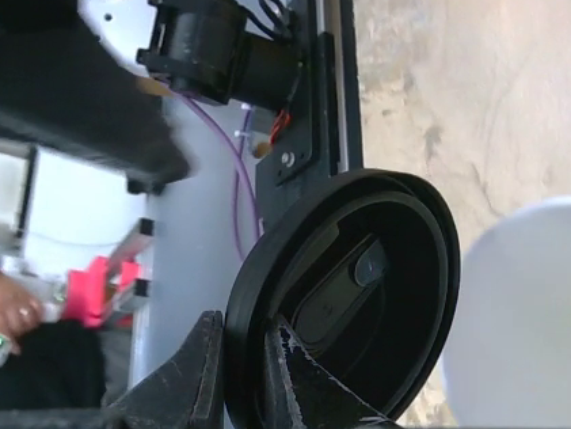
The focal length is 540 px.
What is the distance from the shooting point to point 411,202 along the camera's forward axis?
0.157m

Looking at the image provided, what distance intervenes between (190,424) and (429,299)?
0.121 metres

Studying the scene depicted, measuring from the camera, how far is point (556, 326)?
21.9 cm

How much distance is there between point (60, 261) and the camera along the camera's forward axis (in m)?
2.281

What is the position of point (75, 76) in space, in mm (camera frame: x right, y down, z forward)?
(-61, -40, 154)

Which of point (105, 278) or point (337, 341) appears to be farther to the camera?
point (105, 278)

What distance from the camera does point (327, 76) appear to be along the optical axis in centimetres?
49.4

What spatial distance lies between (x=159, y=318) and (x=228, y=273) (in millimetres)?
253

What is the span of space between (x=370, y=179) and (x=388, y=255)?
0.036 metres

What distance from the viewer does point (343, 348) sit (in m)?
0.174

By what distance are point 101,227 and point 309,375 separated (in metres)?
2.448

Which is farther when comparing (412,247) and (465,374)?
(465,374)

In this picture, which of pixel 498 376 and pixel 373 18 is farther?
pixel 373 18

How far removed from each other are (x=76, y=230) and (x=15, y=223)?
286mm

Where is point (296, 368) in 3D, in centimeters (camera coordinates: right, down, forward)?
(0.2, 2.9, 9.9)

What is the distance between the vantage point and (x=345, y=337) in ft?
0.567

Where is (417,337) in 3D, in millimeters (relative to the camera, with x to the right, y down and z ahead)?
(43, 41, 177)

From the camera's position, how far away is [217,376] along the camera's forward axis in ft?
0.318

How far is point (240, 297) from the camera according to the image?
0.425 ft

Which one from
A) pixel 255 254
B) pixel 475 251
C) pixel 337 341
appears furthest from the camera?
pixel 475 251

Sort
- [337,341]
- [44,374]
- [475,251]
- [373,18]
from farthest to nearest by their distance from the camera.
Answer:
[44,374]
[373,18]
[475,251]
[337,341]

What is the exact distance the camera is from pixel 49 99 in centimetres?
14.5

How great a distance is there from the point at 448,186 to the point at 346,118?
0.481 ft
